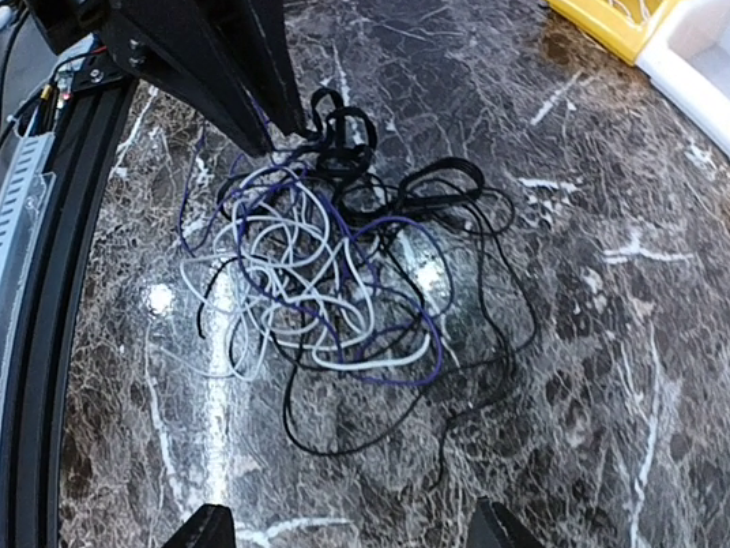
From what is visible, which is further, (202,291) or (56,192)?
(56,192)

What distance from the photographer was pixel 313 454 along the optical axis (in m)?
0.227

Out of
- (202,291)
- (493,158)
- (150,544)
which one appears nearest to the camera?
(150,544)

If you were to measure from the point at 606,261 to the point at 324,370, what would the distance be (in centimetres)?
18.0

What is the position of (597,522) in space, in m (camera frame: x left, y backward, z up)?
(-0.122, -0.199, -0.127)

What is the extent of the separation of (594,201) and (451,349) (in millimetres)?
140

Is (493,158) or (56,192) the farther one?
(56,192)

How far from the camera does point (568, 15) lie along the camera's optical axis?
1.120 ft

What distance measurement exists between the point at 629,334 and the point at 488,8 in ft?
1.021

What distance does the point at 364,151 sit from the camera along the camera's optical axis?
11.22 inches

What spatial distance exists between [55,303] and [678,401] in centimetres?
40.4

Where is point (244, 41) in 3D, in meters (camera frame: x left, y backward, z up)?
(0.040, -0.142, 0.079)

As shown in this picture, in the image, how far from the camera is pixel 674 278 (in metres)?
0.251

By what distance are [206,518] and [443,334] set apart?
18.5 cm

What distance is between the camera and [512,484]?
0.697 feet

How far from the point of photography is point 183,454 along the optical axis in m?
0.230

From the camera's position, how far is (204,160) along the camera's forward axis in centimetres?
31.7

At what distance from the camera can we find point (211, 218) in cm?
29.4

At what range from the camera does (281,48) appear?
0.146 meters

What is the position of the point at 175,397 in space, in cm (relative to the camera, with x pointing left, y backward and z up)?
(10.8, -24.4, -7.0)

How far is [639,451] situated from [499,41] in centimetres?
32.5

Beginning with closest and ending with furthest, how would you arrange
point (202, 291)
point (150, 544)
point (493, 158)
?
point (150, 544), point (202, 291), point (493, 158)
